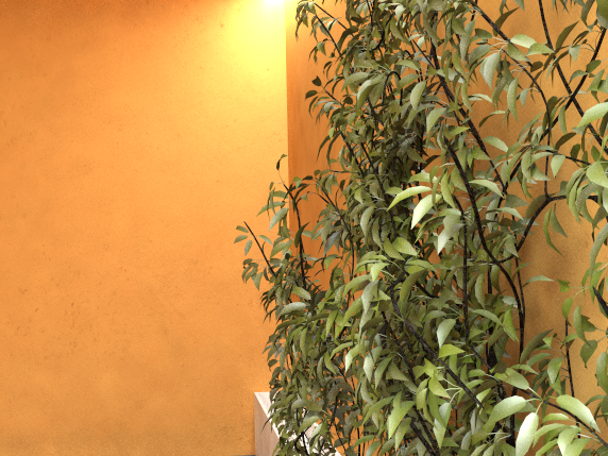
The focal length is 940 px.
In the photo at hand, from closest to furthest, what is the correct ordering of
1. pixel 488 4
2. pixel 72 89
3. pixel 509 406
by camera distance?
pixel 509 406 < pixel 488 4 < pixel 72 89

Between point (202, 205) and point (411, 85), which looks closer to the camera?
point (411, 85)

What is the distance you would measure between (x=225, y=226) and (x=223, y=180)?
300 mm

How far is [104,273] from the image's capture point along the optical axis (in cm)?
591

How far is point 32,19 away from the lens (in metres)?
5.79

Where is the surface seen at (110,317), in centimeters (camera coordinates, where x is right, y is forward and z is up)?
(-123, 592, -56)

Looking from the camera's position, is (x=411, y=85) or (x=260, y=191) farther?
(x=260, y=191)

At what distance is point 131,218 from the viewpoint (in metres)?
5.92

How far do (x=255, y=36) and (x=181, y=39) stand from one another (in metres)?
0.48

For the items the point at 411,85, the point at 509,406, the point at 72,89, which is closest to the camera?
the point at 509,406

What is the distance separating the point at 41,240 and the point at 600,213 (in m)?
4.97

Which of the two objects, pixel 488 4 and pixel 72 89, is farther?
pixel 72 89

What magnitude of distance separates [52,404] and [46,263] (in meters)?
0.89

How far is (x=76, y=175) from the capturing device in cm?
586

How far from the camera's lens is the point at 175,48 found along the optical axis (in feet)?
19.5

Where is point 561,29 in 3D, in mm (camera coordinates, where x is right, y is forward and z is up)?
(549, 2039, 425)

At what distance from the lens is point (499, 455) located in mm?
1559

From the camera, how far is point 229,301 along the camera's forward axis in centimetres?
604

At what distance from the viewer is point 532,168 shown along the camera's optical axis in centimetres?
163

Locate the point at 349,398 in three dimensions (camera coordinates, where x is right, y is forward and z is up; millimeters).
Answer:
(142, 3039, -542)

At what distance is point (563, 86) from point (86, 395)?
4530 mm

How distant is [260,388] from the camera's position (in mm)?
6087

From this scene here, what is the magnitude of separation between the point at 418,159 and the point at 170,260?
3936 millimetres
